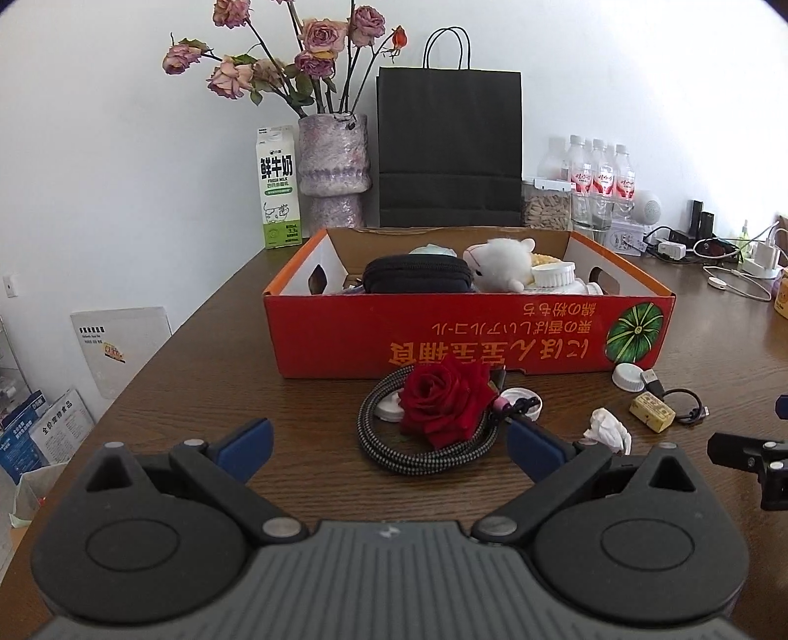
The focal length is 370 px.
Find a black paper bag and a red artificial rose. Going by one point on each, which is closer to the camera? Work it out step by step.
Black paper bag: at (449, 127), depth ≈ 56.2 cm
Red artificial rose: at (444, 399), depth ≈ 19.8 cm
Depths: 19.8 < 56.2
Closer: red artificial rose
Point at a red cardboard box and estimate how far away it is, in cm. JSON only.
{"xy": [324, 334], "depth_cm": 25.6}
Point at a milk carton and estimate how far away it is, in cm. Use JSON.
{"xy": [275, 141], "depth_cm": 58.2}
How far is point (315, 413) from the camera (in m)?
0.25
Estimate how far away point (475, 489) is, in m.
0.18
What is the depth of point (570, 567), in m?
0.04
